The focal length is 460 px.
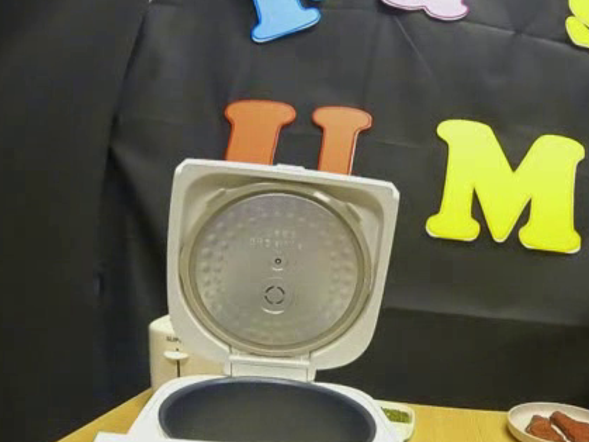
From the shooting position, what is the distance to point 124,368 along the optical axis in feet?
3.048

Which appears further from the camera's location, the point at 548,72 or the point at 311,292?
the point at 548,72

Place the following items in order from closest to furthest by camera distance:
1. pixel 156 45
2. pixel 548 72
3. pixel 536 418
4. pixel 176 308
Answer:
1. pixel 176 308
2. pixel 536 418
3. pixel 548 72
4. pixel 156 45

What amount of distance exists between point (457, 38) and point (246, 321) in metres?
0.864

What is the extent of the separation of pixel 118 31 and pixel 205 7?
23.3cm

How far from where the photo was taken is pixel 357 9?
0.962 m

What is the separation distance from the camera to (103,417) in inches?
22.37

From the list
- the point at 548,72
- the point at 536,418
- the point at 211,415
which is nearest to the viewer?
the point at 211,415

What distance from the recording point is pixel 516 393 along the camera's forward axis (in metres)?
0.798

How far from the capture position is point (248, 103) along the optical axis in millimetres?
970

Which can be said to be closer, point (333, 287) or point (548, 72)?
point (333, 287)

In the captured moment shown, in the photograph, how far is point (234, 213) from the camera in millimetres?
438

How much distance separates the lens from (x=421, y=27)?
933mm

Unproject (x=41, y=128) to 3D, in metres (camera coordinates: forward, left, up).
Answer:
(0.781, 0.522, 0.222)

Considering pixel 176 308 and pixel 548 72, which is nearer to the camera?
pixel 176 308

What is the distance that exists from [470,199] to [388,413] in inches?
20.32

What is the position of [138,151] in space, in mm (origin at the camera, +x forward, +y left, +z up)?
(957, 356, 182)

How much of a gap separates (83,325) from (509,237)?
3.080 ft

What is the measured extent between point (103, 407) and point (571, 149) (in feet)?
4.131

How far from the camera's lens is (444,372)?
0.834 metres

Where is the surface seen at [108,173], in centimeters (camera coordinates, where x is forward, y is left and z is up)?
(95.8, 42.9, 13.0)

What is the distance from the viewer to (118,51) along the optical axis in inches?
36.18

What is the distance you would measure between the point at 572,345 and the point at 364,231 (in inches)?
26.70
